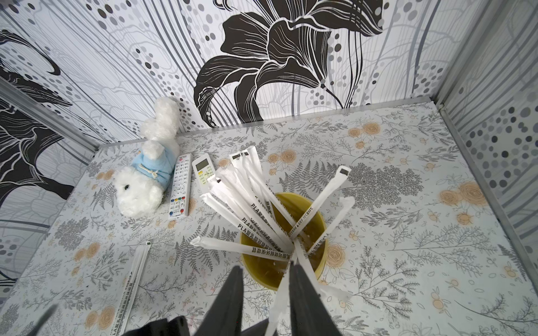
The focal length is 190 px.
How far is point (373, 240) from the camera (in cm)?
35.0
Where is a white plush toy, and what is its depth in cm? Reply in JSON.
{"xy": [143, 180], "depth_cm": 45.8}
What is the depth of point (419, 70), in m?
0.447
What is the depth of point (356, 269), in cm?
33.4
